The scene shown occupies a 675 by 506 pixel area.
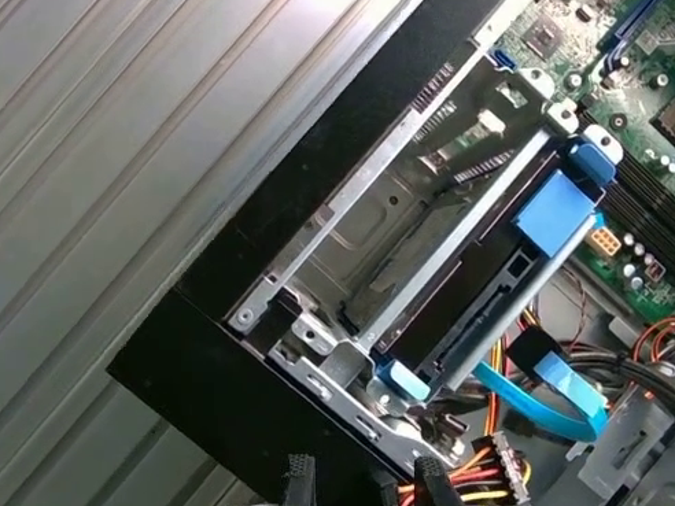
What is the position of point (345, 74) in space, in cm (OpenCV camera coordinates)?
(0.5, -11.4, 35.2)

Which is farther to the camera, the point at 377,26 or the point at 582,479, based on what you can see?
the point at 377,26

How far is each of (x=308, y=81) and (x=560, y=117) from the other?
192 mm

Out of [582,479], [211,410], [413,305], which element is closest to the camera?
[211,410]

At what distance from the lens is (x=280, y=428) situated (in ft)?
0.573

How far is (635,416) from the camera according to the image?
30.5 cm

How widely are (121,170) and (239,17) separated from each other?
122 millimetres

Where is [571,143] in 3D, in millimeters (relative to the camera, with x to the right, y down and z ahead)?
(86, -40, 201)

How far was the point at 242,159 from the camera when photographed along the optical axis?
0.347 meters

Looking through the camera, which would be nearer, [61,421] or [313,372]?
[313,372]

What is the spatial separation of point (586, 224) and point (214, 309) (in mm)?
141

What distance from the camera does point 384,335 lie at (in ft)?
0.663

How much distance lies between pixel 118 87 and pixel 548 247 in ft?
0.904

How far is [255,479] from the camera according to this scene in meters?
0.174

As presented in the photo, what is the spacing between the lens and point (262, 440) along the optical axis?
174 millimetres

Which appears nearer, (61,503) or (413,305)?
(413,305)

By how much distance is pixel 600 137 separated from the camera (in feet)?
0.652

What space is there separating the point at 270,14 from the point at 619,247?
0.267 metres

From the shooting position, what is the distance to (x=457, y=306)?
0.200 m

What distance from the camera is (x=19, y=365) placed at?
33.5cm

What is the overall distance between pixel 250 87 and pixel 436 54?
0.637 ft

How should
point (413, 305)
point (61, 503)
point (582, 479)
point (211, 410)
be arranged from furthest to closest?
point (61, 503) > point (582, 479) > point (413, 305) > point (211, 410)

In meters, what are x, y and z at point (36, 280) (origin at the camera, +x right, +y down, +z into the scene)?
(-0.188, 0.017, 0.336)
